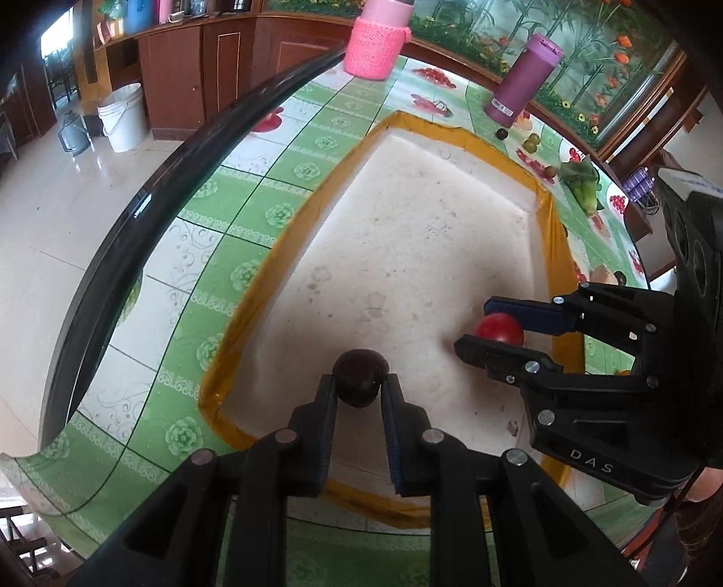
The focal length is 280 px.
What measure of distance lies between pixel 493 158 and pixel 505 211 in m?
0.06

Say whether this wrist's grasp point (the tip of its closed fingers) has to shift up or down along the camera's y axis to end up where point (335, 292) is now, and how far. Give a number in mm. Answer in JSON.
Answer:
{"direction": "up", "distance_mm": 45}

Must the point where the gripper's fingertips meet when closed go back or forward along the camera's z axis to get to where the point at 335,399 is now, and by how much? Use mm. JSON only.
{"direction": "back", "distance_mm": 22}

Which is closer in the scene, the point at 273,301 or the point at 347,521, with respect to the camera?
the point at 347,521

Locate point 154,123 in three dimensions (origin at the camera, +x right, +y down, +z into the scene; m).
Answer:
(-1.130, -1.049, 0.958)

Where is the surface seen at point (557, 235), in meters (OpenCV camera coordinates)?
(0.184, -0.069, 0.200)

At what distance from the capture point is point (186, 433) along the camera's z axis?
11.0 centimetres

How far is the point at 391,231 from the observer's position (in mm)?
190

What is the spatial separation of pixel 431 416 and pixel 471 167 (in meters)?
0.24

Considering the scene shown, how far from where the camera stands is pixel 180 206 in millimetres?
154

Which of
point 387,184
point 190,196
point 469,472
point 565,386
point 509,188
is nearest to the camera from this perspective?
point 469,472

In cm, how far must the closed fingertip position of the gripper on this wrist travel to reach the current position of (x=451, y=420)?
6.4

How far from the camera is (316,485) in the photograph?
66 millimetres

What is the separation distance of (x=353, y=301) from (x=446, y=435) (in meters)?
0.10

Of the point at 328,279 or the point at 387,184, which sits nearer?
the point at 328,279

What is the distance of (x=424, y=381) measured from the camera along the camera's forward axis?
6.02 inches

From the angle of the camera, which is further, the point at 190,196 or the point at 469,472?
the point at 190,196

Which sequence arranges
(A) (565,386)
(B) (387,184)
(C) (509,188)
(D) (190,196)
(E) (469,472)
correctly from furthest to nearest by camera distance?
1. (C) (509,188)
2. (B) (387,184)
3. (D) (190,196)
4. (A) (565,386)
5. (E) (469,472)

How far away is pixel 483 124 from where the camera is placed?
34.6 cm

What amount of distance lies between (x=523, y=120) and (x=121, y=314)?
2.320 ft

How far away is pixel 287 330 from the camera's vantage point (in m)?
0.14

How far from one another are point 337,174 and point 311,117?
0.14 metres

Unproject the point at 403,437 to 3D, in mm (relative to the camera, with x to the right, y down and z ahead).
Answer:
(14, 40, 80)

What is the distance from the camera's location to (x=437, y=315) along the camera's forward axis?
0.17 meters

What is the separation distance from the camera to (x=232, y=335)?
102 millimetres

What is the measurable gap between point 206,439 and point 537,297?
0.850ft

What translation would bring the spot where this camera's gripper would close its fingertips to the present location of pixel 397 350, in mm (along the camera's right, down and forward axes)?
(23, -12, 26)
